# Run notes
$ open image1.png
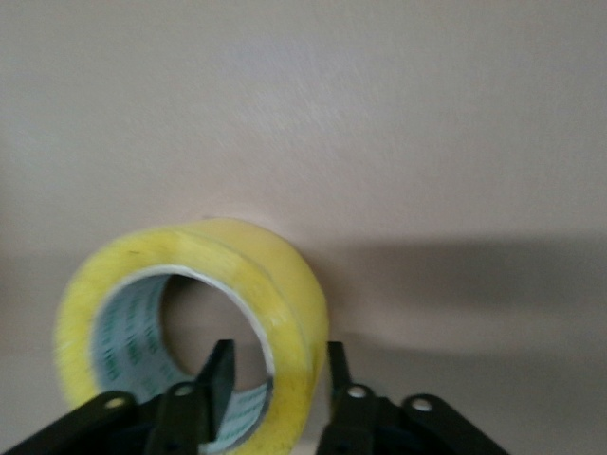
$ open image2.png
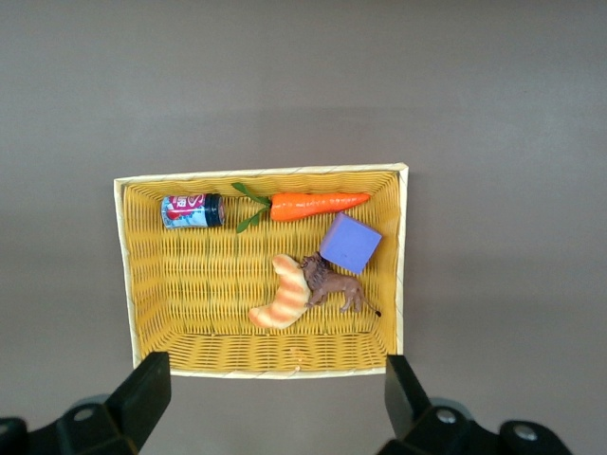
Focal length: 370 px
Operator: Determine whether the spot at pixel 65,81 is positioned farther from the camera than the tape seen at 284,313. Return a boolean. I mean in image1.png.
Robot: True
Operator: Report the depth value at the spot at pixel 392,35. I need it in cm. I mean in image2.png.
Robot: 50.8
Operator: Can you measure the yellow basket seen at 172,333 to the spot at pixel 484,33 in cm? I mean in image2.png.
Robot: 63.4
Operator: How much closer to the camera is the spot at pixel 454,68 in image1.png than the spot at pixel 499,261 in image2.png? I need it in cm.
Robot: 38.8
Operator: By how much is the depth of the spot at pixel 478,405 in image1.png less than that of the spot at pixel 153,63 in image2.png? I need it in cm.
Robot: 35.8
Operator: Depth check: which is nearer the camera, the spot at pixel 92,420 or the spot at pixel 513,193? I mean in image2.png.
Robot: spot at pixel 92,420
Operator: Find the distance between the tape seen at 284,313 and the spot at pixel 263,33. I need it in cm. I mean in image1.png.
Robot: 13.2
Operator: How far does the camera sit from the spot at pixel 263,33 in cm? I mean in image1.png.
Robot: 17.6
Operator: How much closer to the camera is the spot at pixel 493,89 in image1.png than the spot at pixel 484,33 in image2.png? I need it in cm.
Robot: 34.8
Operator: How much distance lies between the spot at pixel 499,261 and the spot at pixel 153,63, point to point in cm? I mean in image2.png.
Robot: 58.6
